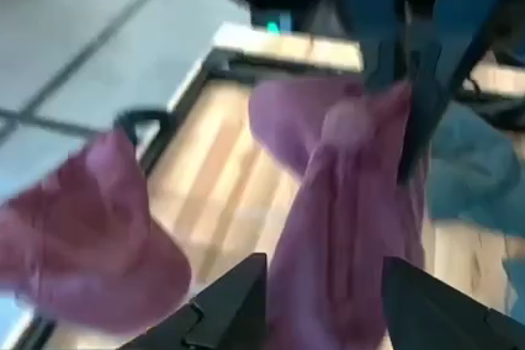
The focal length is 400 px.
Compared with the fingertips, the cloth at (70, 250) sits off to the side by 22 centimetres to the left.
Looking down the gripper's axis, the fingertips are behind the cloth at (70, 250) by 23 centimetres.
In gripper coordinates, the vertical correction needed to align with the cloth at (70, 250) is 11 centimetres down.
